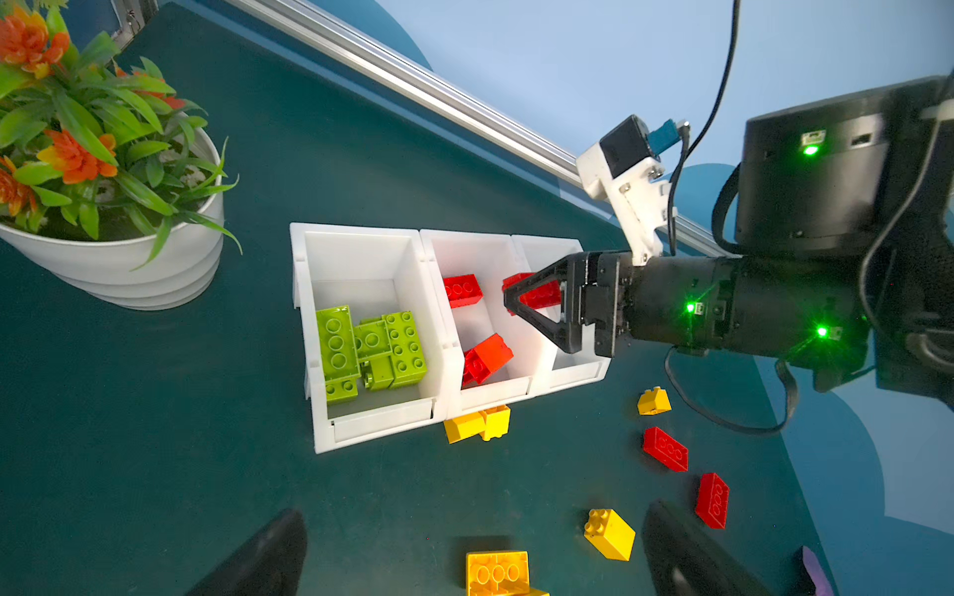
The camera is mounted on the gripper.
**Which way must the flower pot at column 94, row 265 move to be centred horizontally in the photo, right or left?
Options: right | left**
right

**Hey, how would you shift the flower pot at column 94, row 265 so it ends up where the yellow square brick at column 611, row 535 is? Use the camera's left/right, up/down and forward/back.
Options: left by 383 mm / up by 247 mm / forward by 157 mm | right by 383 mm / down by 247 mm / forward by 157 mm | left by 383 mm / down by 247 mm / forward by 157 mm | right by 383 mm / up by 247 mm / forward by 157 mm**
right by 383 mm / down by 247 mm / forward by 157 mm

